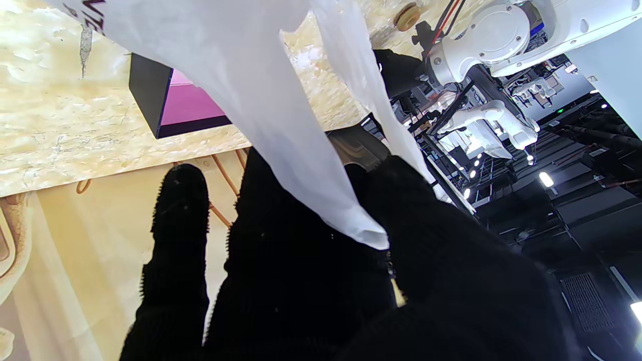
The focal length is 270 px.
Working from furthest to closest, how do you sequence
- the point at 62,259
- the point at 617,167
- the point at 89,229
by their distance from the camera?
the point at 617,167, the point at 89,229, the point at 62,259

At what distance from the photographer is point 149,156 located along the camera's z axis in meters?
0.48

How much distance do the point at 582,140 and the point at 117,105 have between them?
497.6 centimetres

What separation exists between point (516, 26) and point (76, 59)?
533 mm

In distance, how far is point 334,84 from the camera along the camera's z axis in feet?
2.12

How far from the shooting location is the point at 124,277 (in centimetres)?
39.0

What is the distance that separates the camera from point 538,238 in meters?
3.16

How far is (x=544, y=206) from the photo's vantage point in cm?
336.0

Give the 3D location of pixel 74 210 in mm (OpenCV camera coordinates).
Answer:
(-352, 48, 408)

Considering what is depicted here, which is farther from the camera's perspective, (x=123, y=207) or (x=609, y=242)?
(x=609, y=242)

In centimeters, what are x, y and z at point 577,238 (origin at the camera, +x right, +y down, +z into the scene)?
(279.1, 61.9, 279.9)

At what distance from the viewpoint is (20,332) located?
29.9 centimetres

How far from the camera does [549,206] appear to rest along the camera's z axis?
10.834 ft

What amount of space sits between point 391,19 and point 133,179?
1.848 ft

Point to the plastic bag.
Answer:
[261,90]

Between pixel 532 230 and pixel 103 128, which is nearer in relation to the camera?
pixel 103 128

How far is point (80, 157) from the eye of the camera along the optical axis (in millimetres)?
384

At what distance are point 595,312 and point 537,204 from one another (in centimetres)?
151.7
